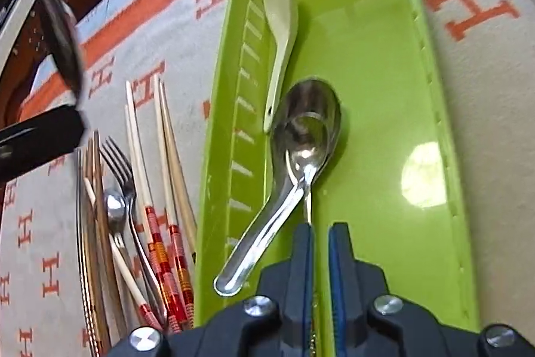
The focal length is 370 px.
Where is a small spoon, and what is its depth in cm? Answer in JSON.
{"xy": [308, 166], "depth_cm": 19.2}
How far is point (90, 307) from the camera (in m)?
0.234
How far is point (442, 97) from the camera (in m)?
0.136
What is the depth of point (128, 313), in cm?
21.8
